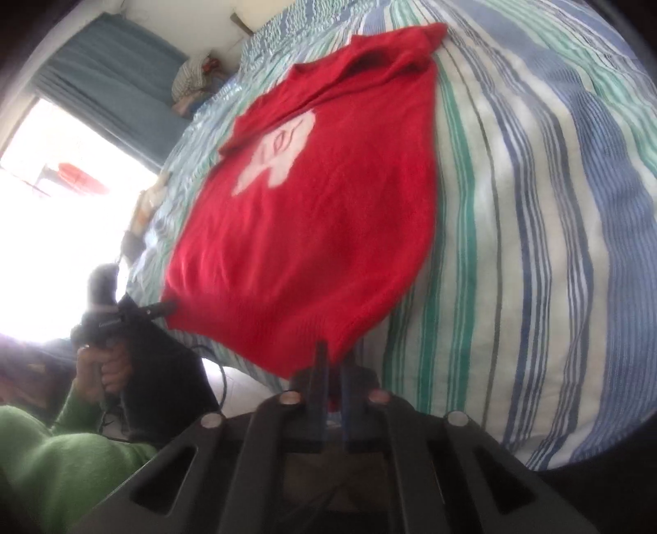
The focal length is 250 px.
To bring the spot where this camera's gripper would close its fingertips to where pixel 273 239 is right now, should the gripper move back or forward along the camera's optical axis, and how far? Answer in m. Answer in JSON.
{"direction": "forward", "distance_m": 0.046}

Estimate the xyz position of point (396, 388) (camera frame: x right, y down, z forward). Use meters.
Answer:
(0.036, 0.058, 0.125)

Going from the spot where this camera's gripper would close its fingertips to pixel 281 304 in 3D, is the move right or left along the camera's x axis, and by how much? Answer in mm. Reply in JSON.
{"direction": "left", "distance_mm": 31}

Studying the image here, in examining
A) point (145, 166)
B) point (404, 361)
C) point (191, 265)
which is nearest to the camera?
point (404, 361)

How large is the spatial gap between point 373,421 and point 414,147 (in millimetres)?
157

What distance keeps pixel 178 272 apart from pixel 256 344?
17.1cm

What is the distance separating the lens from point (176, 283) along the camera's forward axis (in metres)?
0.250

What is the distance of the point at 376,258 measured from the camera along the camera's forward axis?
0.424 feet

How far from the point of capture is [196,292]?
8.63 inches

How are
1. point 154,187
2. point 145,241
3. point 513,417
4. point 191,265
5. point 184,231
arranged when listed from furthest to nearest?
point 154,187
point 145,241
point 184,231
point 191,265
point 513,417

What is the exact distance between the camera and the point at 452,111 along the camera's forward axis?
136mm

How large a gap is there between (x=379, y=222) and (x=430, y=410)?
10.5 cm

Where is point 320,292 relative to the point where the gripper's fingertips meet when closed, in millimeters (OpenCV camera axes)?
(-6, -30, 12)

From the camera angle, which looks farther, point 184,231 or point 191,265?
point 184,231

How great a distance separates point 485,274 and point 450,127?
0.340ft

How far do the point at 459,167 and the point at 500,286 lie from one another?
0.236 feet

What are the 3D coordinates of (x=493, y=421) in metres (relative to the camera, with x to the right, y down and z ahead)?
(0.079, 0.068, 0.089)

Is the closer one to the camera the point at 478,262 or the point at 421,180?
the point at 478,262

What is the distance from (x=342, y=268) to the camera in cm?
13.9

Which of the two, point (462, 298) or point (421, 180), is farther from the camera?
point (421, 180)

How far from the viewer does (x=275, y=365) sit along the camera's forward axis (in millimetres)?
146

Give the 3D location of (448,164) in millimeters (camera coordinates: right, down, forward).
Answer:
(71, -70, 128)

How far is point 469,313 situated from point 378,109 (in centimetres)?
17.4

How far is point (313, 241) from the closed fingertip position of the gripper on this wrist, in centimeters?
6.5

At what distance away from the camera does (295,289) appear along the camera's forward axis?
0.488ft

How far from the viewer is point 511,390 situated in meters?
0.087

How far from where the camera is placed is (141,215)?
0.685 metres
